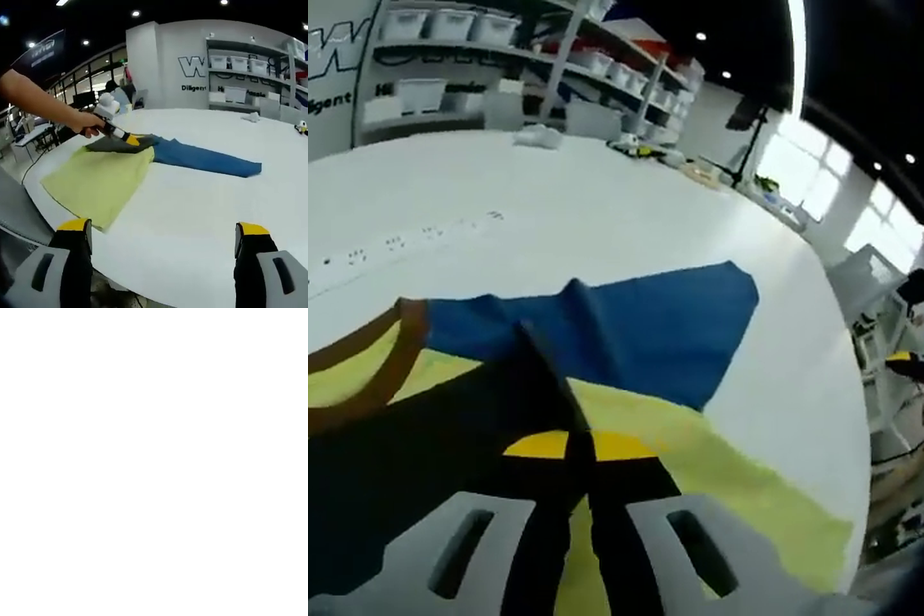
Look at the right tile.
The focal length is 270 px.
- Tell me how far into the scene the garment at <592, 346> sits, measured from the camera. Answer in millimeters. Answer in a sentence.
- The range from the camera to the garment at <592, 346> is 188 mm.
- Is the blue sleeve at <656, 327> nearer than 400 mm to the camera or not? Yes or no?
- Yes.
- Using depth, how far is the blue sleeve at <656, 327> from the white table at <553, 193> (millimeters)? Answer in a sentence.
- The vector from the blue sleeve at <656, 327> to the white table at <553, 193> has a length of 288 mm.
